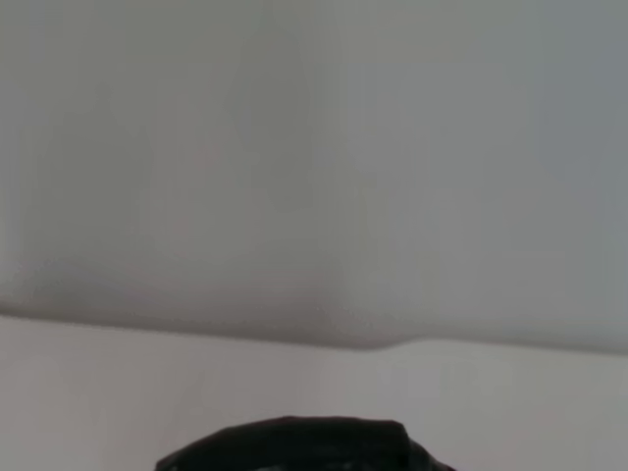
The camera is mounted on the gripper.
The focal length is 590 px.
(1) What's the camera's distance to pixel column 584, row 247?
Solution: approx. 410 mm
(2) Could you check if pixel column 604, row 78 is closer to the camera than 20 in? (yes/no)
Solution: yes
